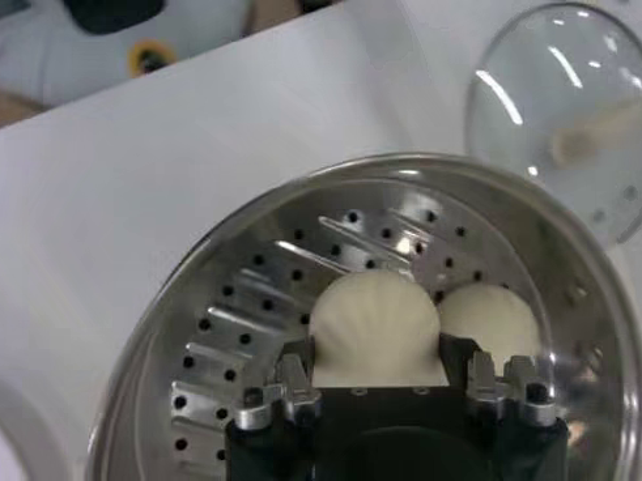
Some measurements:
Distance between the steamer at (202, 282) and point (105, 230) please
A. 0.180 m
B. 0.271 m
A. 0.180 m
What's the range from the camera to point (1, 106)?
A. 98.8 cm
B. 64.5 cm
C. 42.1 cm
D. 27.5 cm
A. 98.8 cm
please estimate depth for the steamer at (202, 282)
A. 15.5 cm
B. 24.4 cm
B. 24.4 cm
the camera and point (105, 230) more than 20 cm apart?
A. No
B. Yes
B. Yes
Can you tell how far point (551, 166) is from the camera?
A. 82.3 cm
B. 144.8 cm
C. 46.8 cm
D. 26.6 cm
C. 46.8 cm
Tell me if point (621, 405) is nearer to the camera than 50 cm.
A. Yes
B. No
A. Yes
